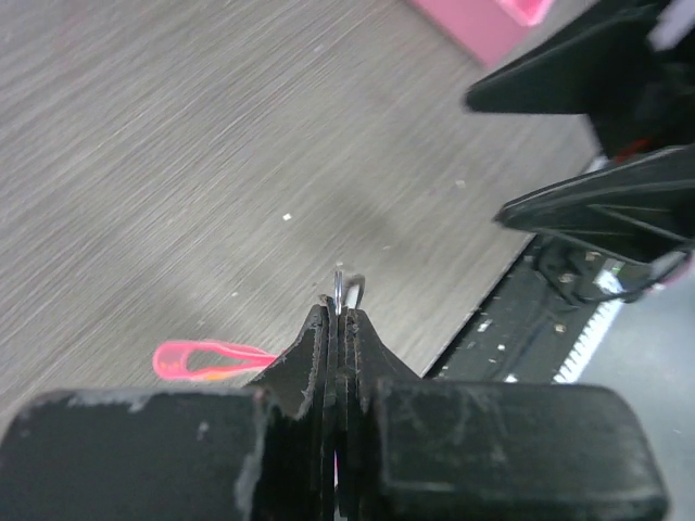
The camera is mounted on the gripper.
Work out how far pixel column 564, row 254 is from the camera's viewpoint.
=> The depth is 18.0 inches.
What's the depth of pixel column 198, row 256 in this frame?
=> Depth: 13.6 inches.
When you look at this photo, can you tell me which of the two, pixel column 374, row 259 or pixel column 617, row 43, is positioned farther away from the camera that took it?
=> Pixel column 374, row 259 is the more distant one.
